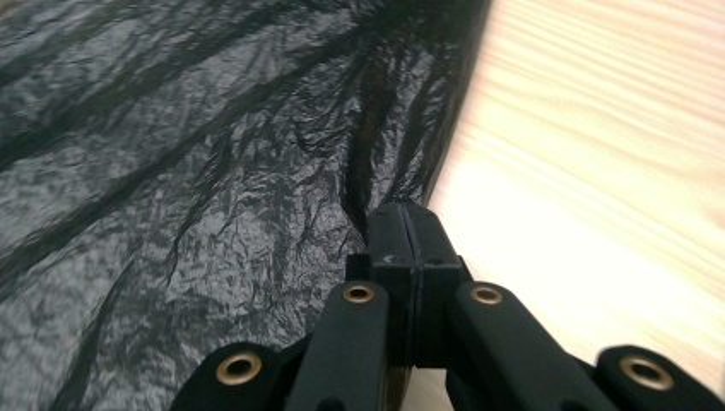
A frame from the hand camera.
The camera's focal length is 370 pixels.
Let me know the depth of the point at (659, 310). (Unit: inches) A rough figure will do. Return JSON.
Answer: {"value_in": 5}
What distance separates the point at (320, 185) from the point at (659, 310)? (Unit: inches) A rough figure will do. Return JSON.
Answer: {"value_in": 5}
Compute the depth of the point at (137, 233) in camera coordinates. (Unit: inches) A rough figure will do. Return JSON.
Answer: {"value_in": 5}
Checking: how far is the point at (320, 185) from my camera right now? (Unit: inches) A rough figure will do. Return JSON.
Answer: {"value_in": 6}
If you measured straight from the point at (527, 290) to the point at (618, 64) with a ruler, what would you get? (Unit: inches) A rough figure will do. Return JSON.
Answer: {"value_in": 5}
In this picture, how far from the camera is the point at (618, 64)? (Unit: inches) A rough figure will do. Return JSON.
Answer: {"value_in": 7}
